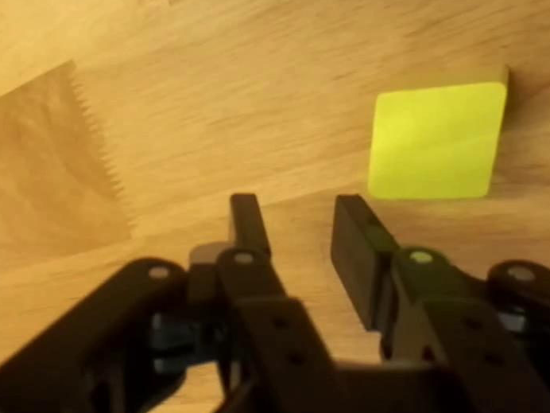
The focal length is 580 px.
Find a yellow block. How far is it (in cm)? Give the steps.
Pixel: (435, 122)
Opposite edges: (438, 86), (438, 198)
Apparent span = 198 - 86 = 112 px
Physical span ≈ 2.9 cm
Distance from the camera = focal length * physical span / apparent span = 580 * 2.9 / 112 = 15.0 cm
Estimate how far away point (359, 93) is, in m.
0.182
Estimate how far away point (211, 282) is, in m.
0.125
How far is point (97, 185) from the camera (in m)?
0.244
